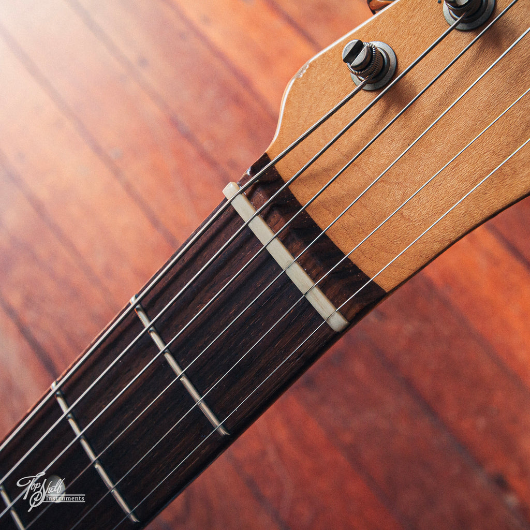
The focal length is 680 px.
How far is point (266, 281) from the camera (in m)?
0.172
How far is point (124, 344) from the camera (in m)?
0.185
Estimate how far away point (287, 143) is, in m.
0.168
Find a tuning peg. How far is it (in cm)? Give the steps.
Pixel: (370, 63)
Endpoints: (344, 48), (392, 75)
Apparent size = sqrt((392 - 344)^2 + (75 - 48)^2) = 55 px
True size ≈ 1.3 cm
Distance from the camera = focal length * true size / apparent size = 680 * 1.3 / 55 = 16.1 cm
